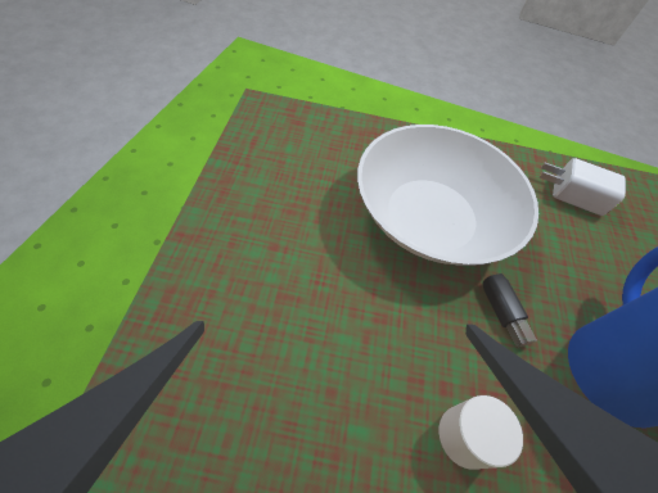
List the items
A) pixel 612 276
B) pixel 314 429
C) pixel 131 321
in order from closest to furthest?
pixel 314 429, pixel 131 321, pixel 612 276

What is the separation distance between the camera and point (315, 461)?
0.20 metres

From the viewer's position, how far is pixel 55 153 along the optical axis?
1258mm

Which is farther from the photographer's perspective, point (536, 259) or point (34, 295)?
point (536, 259)

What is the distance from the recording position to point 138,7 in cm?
181.5

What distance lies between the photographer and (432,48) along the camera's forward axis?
1.89 metres

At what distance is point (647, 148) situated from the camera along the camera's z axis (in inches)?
63.76

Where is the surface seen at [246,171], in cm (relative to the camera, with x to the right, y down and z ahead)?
(-6.9, -6.2, 30.6)

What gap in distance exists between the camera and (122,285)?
24.1 cm

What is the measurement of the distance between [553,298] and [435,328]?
9.7 centimetres

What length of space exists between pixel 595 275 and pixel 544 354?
0.09 meters

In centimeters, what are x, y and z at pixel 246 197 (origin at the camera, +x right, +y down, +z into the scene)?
(-6.6, -3.9, 29.1)

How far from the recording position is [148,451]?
19.3cm

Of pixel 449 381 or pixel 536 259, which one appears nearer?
pixel 449 381

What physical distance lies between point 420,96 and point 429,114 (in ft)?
0.10

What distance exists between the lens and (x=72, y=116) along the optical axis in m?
1.36

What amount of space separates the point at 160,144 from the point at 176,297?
0.482 ft
